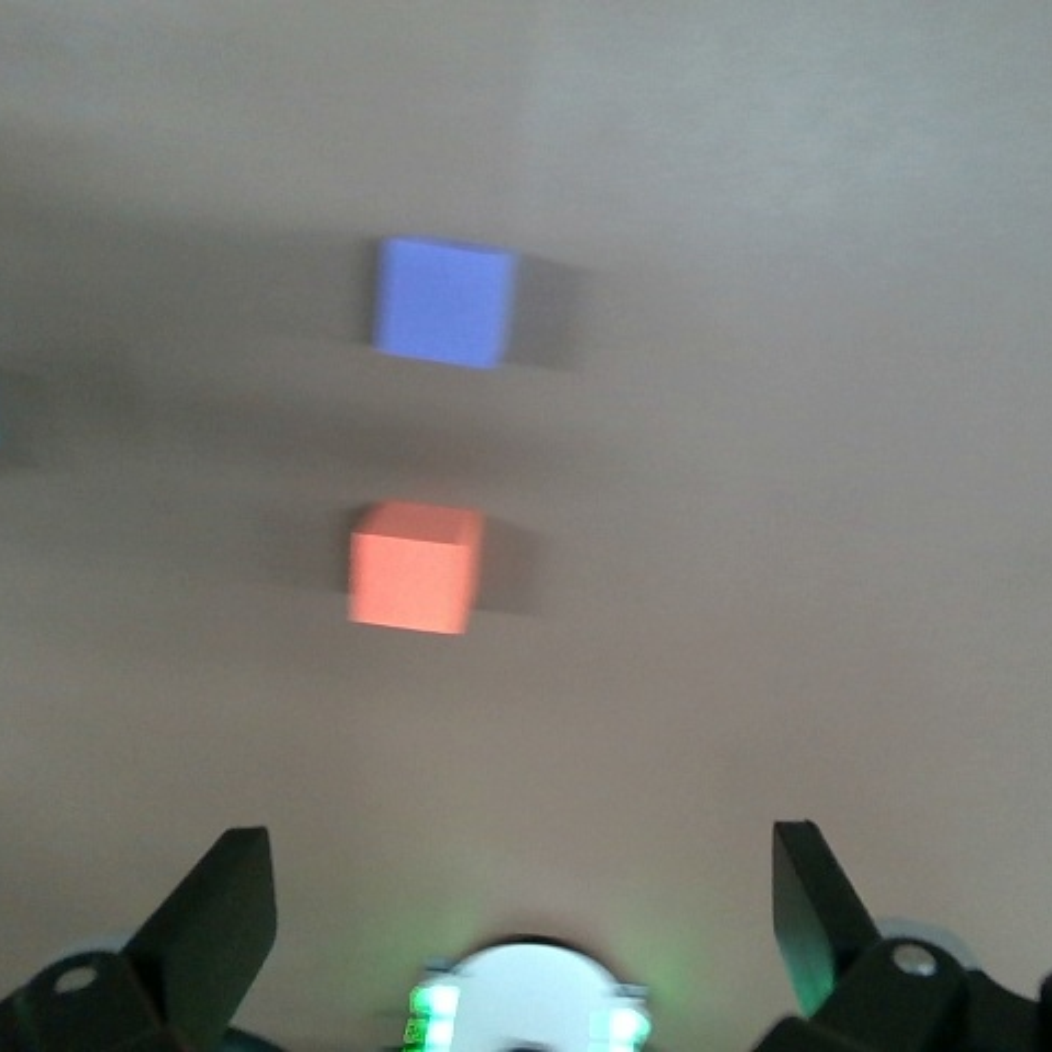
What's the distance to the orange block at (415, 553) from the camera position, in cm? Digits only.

49.9

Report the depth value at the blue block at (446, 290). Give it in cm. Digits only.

44.3

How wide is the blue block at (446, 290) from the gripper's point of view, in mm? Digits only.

69

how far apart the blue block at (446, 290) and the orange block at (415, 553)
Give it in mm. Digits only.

153

